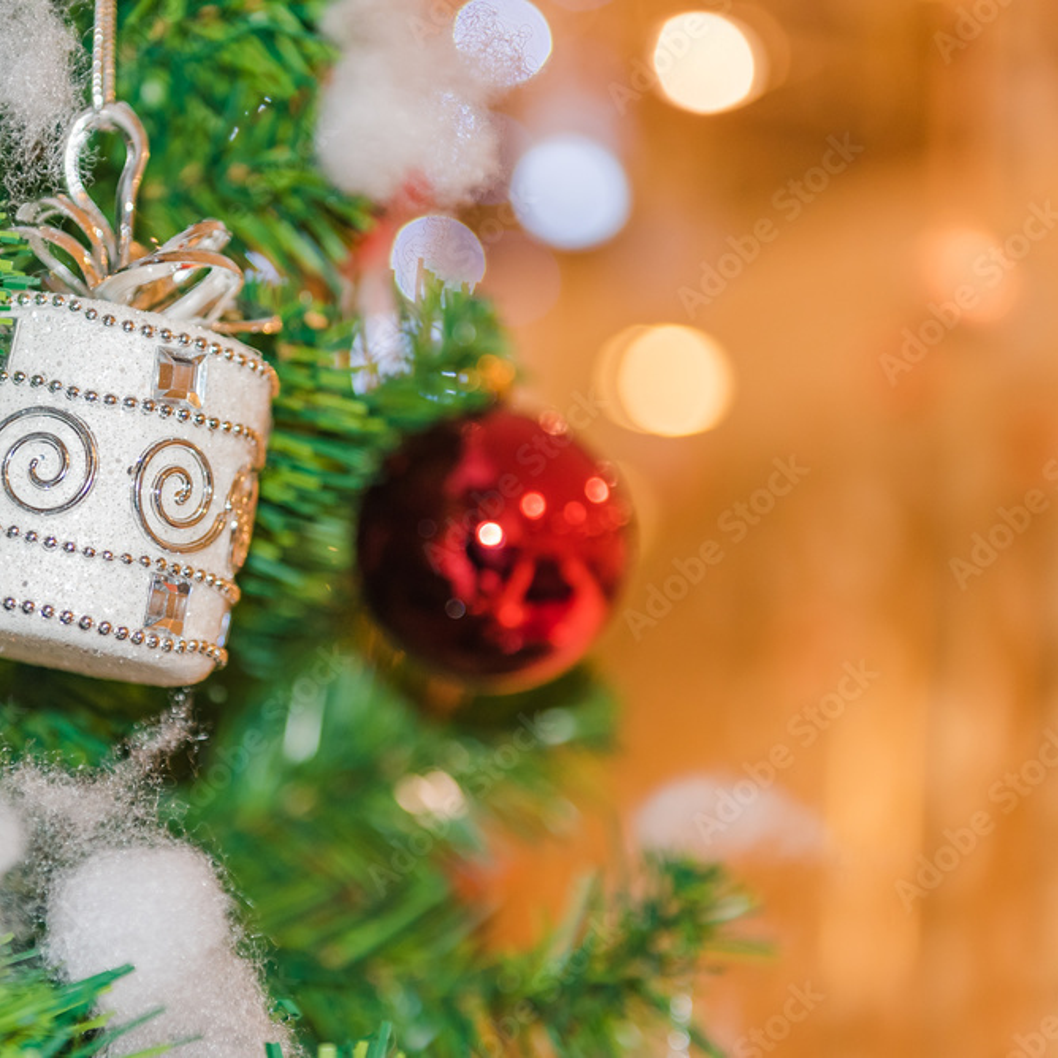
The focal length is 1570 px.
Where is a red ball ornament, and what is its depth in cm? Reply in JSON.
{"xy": [494, 548], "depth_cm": 29.2}
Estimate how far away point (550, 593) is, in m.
0.290
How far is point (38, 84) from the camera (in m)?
0.240
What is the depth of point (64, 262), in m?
0.253
